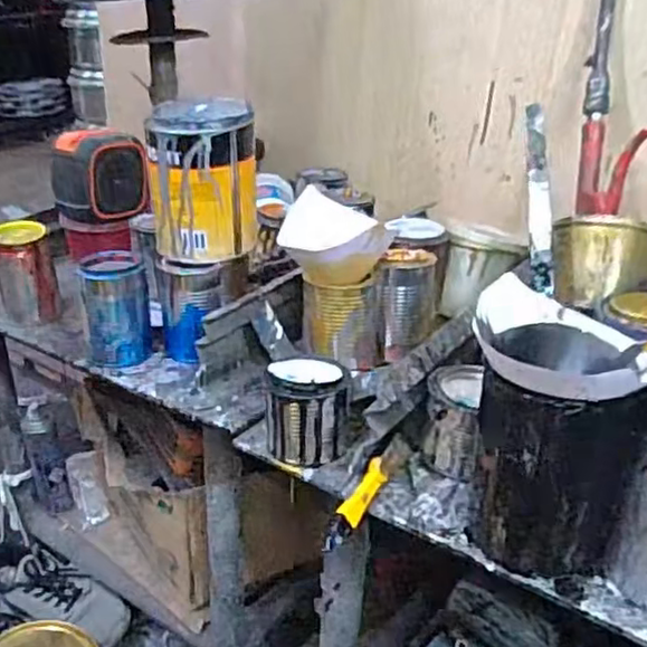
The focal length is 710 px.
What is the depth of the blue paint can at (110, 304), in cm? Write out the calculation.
Endpoints: (107, 252), (122, 370)
True size ≈ 12.5 cm
Size in pixels = √((122 - 107)² + (370 - 252)²) = 119 px
Depth = focal length · true size / size in pixels = 710 · 12.5 / 119 = 74.6 cm
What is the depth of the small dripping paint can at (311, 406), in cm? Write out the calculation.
Endpoints: (306, 356), (306, 469)
True size ≈ 9.8 cm
Size in pixels = 469 - 356 = 113 px
Depth = focal length · true size / size in pixels = 710 · 9.8 / 113 = 61.6 cm
